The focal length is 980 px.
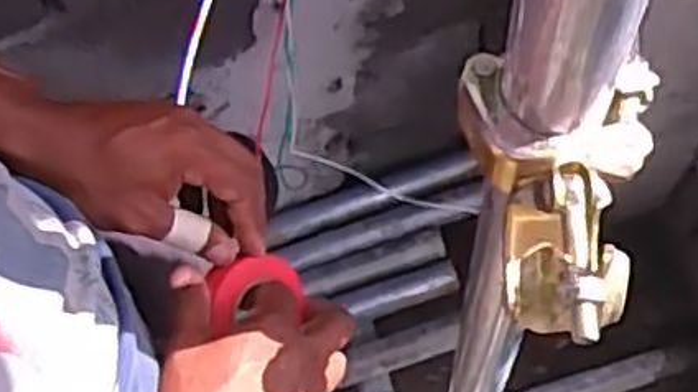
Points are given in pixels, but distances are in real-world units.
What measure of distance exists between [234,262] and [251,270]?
0.011 m

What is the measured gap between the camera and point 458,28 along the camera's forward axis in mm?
1271

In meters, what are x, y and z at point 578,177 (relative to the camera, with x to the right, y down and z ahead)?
(0.090, -0.007, 0.384)

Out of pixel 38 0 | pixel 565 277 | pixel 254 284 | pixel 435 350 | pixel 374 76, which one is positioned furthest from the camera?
pixel 435 350

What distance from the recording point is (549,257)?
37.2 centimetres

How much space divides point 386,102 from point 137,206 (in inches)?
34.41

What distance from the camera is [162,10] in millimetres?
1059

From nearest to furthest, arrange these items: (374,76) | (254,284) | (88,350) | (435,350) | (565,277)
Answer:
1. (565,277)
2. (88,350)
3. (254,284)
4. (374,76)
5. (435,350)

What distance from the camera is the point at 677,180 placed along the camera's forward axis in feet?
5.005

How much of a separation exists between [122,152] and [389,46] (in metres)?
0.745

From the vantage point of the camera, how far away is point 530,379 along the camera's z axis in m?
1.546

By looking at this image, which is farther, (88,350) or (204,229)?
(204,229)

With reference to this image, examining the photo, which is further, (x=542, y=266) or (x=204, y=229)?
(x=204, y=229)

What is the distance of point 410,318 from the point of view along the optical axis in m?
1.457

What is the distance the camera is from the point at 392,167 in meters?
1.539

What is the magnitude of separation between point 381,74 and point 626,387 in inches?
24.90

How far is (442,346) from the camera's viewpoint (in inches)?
55.95

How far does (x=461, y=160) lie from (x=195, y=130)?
3.223 ft

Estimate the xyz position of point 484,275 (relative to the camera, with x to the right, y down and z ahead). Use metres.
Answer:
(0.200, 0.118, 1.441)

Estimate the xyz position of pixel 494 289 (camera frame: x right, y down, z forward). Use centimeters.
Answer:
(21.3, 13.6, 142.9)

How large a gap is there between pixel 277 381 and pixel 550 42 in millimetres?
265

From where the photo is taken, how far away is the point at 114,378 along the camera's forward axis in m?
0.477

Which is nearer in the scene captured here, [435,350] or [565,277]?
[565,277]
